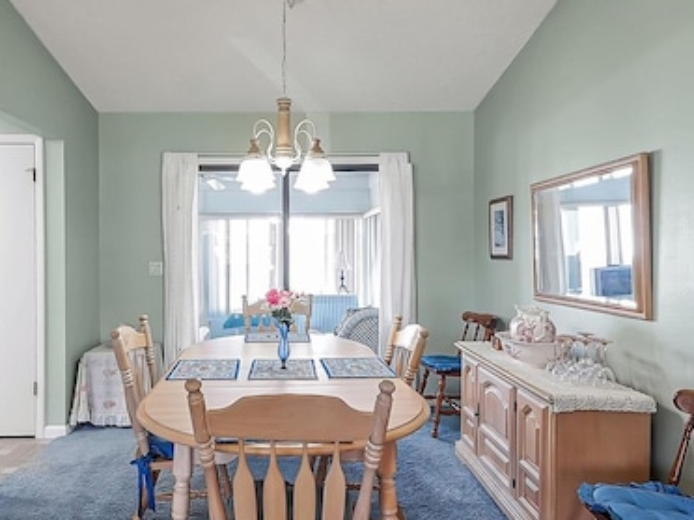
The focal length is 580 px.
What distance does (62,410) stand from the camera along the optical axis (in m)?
3.99

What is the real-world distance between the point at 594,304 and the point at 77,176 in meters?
3.63

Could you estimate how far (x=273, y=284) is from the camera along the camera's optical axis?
5.27m

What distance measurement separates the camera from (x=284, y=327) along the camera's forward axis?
2.69 m

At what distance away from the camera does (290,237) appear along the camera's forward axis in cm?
522

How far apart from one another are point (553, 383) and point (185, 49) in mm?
3156

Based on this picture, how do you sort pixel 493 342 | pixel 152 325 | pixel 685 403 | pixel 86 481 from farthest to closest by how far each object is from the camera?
pixel 152 325
pixel 493 342
pixel 86 481
pixel 685 403

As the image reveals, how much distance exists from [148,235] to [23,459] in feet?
6.63

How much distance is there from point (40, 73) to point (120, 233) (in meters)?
1.51

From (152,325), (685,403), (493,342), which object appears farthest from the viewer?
(152,325)

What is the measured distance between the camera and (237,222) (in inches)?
212

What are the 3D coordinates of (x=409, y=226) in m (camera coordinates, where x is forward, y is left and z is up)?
(4.98, -0.52, 0.28)

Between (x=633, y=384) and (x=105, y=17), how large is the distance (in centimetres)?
357

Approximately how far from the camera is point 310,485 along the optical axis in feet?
4.81

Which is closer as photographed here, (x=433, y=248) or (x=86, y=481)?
(x=86, y=481)

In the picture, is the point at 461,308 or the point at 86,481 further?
the point at 461,308

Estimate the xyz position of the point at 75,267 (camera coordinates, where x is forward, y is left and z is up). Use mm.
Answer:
(4219, 2054, -58)

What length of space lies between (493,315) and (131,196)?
3108mm

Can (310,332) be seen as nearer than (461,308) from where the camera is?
Yes

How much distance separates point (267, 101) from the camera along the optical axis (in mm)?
4754

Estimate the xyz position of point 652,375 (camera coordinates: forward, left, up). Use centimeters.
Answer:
(254, -129, -50)

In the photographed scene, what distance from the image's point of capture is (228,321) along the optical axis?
520 cm

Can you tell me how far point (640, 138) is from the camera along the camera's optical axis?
2670 mm
